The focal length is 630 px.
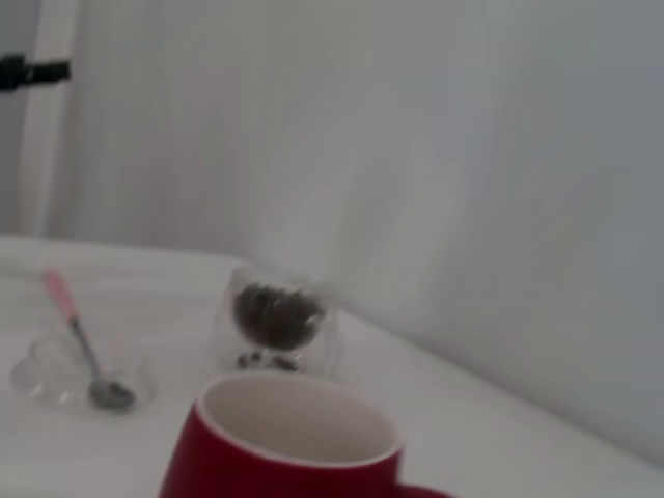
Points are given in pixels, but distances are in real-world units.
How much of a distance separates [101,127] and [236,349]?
939 millimetres

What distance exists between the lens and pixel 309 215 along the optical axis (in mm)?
826

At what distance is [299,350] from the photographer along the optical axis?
0.496m

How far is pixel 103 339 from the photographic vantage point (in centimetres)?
51.9

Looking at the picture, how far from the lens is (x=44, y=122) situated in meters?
1.427

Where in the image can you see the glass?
(275, 330)

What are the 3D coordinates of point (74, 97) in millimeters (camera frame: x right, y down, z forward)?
(-582, -338, 1394)

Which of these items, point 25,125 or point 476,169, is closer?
point 476,169

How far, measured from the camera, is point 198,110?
3.363 ft

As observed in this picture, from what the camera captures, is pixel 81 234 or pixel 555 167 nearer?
pixel 555 167

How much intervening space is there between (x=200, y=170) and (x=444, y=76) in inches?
19.33

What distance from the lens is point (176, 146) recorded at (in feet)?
3.524

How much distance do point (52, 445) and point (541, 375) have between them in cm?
42.1

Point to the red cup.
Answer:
[285, 446]

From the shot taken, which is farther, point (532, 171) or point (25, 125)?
point (25, 125)

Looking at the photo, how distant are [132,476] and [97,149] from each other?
1092 mm

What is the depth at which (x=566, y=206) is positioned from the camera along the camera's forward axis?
0.570 metres

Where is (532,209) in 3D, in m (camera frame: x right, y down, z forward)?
(0.182, -0.039, 0.594)

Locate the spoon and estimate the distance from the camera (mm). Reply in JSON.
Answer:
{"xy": [82, 336], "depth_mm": 476}

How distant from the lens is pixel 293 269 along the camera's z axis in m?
0.850
